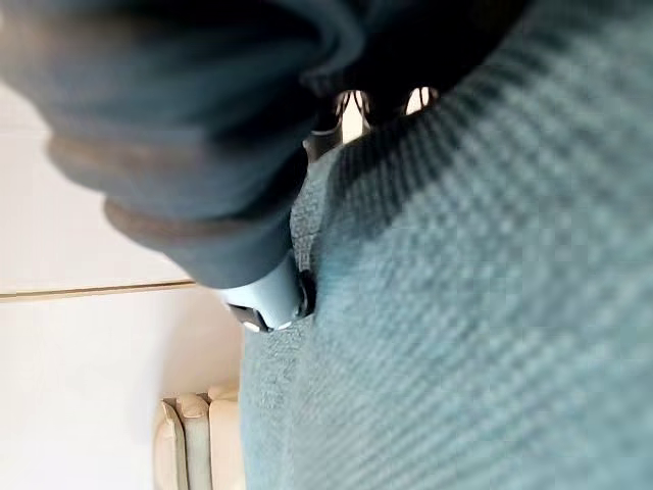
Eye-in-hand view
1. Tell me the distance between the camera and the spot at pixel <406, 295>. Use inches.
4
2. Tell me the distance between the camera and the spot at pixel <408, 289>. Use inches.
4
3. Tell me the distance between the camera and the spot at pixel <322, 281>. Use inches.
4
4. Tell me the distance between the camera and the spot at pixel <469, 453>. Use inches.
3
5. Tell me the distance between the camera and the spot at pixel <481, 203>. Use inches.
3
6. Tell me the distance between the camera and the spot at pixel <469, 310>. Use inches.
3
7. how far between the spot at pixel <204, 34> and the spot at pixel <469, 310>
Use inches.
3
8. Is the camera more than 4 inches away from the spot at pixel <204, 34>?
No.
